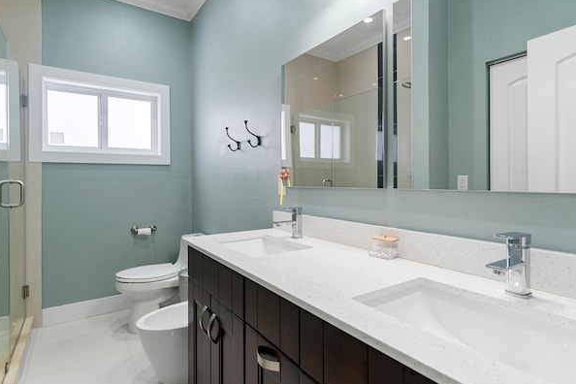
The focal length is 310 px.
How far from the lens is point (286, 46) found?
5.83 feet

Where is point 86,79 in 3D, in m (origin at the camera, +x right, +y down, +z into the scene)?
(-1.74, -0.97, 2.59)

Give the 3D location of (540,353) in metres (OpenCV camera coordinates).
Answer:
(0.51, 0.33, 0.64)

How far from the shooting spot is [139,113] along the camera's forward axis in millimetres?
2988

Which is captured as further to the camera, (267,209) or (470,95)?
(267,209)

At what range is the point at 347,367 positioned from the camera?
0.61 metres

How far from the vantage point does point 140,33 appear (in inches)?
112

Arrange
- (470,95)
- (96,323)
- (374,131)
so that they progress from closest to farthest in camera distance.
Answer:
(470,95) → (374,131) → (96,323)

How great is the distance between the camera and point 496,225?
0.90 meters

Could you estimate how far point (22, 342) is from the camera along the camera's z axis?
6.95 feet

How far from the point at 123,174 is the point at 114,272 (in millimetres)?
889

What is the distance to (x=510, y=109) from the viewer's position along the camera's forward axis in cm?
86

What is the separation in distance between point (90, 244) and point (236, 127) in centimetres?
167

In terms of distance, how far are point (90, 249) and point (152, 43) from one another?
2.00 m

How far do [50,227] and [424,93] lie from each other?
2874 millimetres

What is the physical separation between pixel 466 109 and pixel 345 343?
0.78 metres

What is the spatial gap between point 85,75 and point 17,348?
2.13m

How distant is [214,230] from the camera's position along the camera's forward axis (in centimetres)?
266

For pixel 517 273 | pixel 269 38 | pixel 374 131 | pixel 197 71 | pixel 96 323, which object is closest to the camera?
pixel 517 273

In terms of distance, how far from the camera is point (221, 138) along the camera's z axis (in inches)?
99.2

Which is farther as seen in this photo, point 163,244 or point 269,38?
point 163,244

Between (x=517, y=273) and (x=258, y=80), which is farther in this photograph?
(x=258, y=80)

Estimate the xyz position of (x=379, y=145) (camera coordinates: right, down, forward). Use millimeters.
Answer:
(369, -187, 1243)
